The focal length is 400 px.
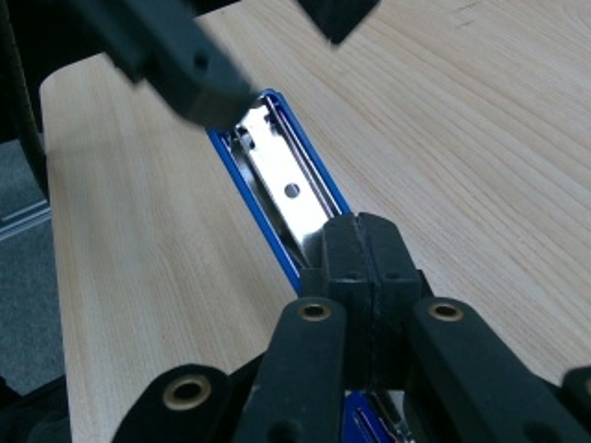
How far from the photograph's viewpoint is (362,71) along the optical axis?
267 millimetres

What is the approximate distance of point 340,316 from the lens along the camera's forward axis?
0.223ft

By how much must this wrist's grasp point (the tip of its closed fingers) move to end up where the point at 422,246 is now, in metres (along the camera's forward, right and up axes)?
(0.063, 0.040, -0.005)

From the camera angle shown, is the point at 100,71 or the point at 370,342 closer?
the point at 370,342

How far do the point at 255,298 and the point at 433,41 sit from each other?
21.9cm

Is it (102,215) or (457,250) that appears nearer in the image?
(457,250)

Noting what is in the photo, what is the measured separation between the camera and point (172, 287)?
0.19 m

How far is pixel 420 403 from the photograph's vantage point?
68mm

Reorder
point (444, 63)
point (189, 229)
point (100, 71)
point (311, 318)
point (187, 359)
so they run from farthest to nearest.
point (100, 71) → point (444, 63) → point (189, 229) → point (187, 359) → point (311, 318)

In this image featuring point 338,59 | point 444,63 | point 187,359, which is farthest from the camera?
point 338,59

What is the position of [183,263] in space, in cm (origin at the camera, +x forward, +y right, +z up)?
(19.5, -5.3, -2.0)

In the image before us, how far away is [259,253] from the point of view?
0.622 feet

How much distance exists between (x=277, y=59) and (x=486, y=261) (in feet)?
0.69

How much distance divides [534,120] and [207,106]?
19.8 centimetres

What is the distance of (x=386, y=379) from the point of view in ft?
0.26

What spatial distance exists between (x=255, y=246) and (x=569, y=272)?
0.443 feet

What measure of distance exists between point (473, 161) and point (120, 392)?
0.626 ft

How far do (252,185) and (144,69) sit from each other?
1.99 inches

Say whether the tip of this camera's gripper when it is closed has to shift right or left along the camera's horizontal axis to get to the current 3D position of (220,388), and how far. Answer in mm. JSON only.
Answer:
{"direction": "left", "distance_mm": 27}

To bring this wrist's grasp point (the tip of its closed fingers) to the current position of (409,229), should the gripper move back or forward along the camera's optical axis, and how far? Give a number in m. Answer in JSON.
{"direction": "forward", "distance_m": 0.070}

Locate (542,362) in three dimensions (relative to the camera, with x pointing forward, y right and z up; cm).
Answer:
(13.6, 8.7, -5.0)

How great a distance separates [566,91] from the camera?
218 mm

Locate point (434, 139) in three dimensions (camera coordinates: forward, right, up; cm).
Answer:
(21.4, 7.6, 4.5)

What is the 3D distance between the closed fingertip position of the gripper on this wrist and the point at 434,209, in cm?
9.0

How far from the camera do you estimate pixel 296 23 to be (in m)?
0.33

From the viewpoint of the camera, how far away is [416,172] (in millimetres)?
202

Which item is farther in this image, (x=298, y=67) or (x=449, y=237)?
(x=298, y=67)
